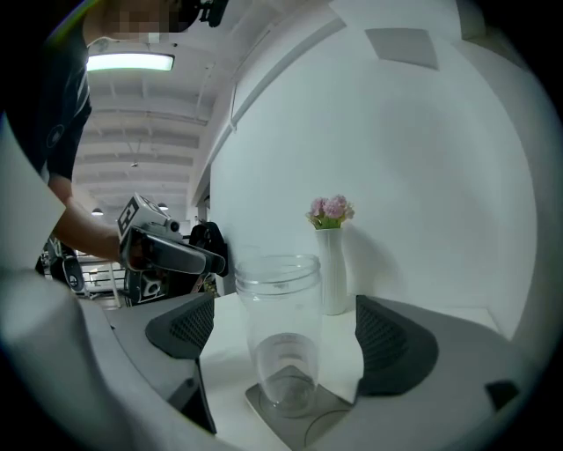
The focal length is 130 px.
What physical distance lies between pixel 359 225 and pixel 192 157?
480.0cm

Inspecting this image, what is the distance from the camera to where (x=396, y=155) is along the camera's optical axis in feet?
0.95

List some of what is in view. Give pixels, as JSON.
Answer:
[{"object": "cup", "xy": [279, 339]}, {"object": "grey coaster", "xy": [330, 421]}]

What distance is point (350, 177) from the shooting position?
405 mm

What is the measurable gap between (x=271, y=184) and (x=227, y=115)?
4.425 ft

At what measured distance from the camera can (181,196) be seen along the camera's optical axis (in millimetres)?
4708

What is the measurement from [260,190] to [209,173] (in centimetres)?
197.6

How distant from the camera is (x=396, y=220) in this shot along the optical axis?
0.31 m

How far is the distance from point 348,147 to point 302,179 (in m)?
0.23

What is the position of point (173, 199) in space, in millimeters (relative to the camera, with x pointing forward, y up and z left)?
(4534, 1074, 4431)

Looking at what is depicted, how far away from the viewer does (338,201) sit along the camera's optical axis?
295 millimetres

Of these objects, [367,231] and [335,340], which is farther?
[367,231]

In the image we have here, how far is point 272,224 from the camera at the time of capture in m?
0.72

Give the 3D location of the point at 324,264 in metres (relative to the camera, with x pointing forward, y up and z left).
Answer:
(0.331, -0.102, -0.111)

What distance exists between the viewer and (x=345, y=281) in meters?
0.33

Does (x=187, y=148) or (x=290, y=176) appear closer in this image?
(x=290, y=176)

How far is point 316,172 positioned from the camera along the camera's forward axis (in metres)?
0.50

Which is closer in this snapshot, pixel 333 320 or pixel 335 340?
pixel 335 340
